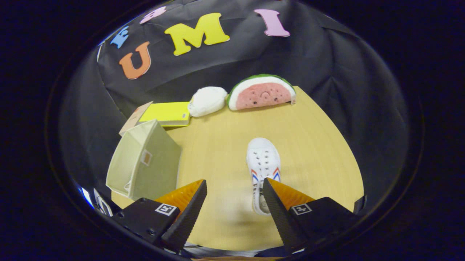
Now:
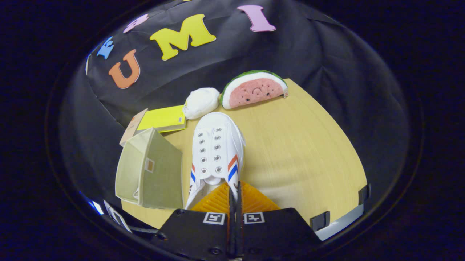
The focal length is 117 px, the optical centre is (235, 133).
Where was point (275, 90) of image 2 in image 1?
[283, 96]
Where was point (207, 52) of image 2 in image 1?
[219, 51]
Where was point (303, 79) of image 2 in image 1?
[312, 88]
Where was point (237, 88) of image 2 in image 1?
[245, 90]
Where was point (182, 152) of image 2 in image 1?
[182, 148]
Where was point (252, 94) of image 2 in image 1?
[260, 97]
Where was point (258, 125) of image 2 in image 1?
[262, 129]
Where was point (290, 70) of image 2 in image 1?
[300, 78]
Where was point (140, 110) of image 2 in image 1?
[144, 102]
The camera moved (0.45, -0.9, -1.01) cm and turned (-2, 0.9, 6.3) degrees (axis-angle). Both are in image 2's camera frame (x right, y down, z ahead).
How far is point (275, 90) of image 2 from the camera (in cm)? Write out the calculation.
Match in image 1: (283, 96)
Lens distortion: too large to triangulate
Depth by eye: about 44.2 cm
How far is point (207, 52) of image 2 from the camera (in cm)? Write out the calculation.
Match in image 1: (219, 51)
Lens distortion: too large to triangulate
Depth by eye: about 49.8 cm
